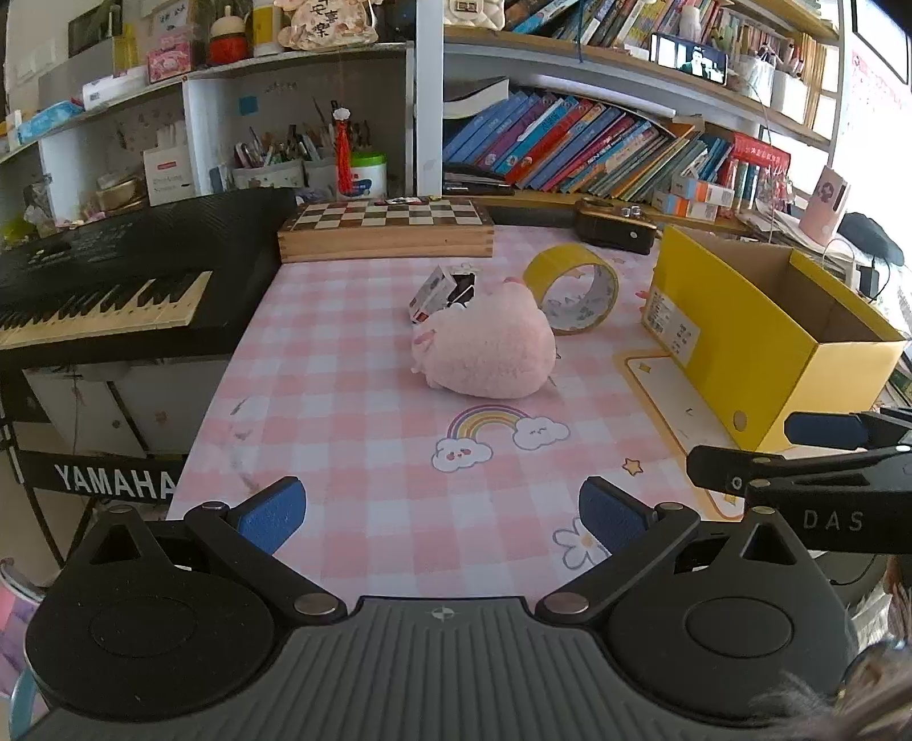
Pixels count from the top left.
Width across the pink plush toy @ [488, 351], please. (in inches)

~4.0 inches.

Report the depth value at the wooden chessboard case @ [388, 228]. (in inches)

~20.7 inches.

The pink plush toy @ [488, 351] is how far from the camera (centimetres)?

~30.0 centimetres.

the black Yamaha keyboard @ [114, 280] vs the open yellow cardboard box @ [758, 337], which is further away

The black Yamaha keyboard.

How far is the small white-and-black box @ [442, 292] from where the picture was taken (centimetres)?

~40.0 centimetres.

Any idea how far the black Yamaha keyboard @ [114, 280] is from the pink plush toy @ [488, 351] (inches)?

~21.8 inches.

